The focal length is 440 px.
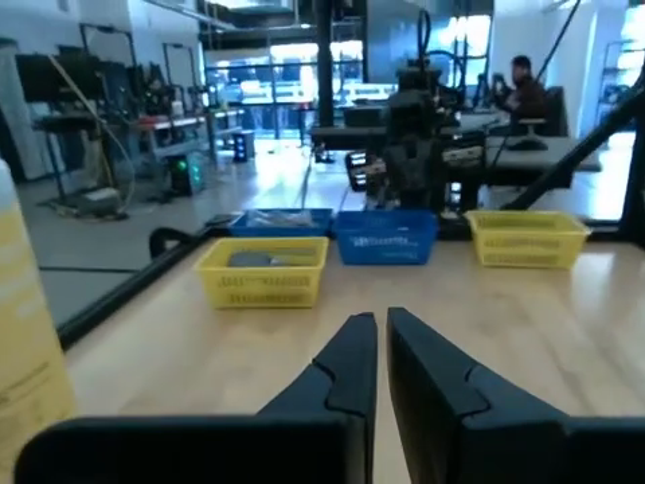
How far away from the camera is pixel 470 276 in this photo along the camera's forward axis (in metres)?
0.588

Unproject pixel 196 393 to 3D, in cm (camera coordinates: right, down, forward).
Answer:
(-11.1, 13.4, 38.7)

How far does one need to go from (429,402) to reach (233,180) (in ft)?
14.749

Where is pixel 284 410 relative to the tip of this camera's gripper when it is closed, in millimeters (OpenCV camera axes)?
(-19, 2, -51)

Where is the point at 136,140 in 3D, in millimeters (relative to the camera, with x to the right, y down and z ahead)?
(-1648, -899, 3913)

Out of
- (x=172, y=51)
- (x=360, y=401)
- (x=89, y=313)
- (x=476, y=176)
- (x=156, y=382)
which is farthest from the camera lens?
(x=172, y=51)

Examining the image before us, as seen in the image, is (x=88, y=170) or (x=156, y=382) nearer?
(x=156, y=382)

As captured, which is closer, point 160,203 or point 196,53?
point 160,203

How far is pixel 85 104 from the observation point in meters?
3.552

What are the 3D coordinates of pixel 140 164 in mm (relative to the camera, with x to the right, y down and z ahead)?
(-1673, -710, 4059)

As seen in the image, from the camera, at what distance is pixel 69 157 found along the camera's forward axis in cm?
398.1

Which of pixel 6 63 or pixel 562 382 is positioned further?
pixel 6 63

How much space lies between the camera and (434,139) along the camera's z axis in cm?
54.4

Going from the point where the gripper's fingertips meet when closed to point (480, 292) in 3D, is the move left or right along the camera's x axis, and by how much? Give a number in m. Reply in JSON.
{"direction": "right", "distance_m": 0.186}

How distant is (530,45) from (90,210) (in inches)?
154.30

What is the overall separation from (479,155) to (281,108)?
13.425ft

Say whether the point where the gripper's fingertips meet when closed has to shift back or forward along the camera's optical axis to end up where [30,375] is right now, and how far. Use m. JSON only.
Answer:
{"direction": "forward", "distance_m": 0.180}

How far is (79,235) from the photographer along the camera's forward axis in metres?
3.188

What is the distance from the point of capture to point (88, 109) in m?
3.563

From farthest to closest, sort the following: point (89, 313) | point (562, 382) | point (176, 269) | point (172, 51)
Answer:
point (172, 51)
point (176, 269)
point (89, 313)
point (562, 382)

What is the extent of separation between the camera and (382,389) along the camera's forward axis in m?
0.377

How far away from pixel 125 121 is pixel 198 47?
4.578 ft

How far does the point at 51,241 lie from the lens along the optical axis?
3.111 m

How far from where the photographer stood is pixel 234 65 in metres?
4.433

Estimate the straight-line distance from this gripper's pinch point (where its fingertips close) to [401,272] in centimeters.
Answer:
51.7

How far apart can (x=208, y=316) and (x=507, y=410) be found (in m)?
0.492

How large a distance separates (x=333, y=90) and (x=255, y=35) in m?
3.514
